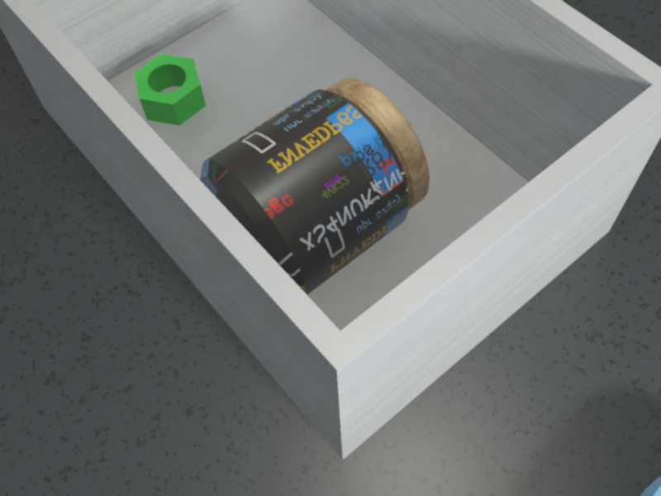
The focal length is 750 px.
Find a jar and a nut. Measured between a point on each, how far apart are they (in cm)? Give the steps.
Jar: at (322, 178), depth ≈ 35.3 cm
Nut: at (164, 78), depth ≈ 48.5 cm
Offset in the image plane ≈ 12.8 cm
Depth offset = 48.5 - 35.3 = 13.2 cm
Total distance = sqrt(offset in the image plane^2 + depth offset^2) = sqrt(12.8^2 + 13.2^2) = 18.4 cm
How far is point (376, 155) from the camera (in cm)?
36.2
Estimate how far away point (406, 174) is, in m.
0.38
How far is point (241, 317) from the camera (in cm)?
35.9
